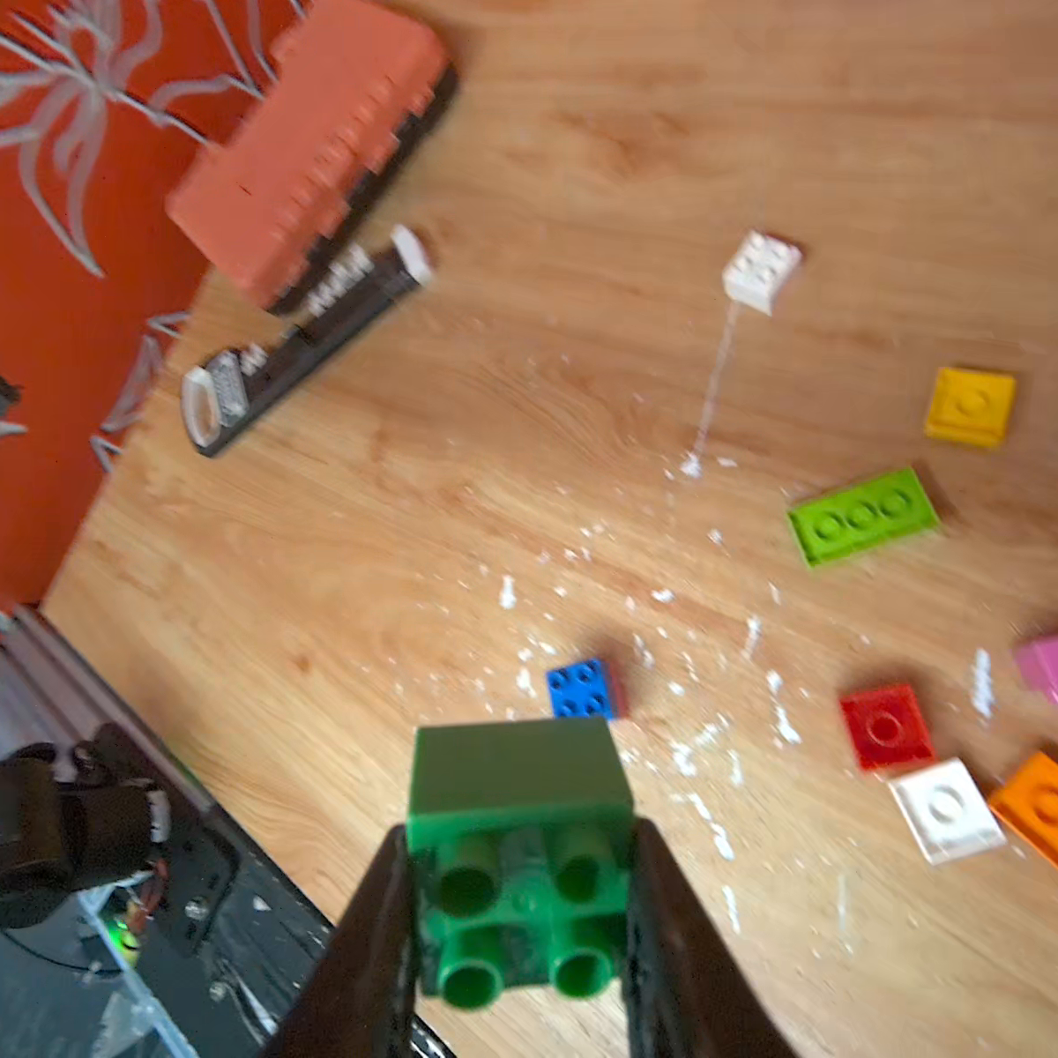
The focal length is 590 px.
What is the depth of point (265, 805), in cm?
43.0
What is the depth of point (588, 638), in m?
0.36
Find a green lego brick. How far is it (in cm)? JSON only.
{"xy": [518, 831], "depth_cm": 8.4}
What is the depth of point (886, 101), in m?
0.37
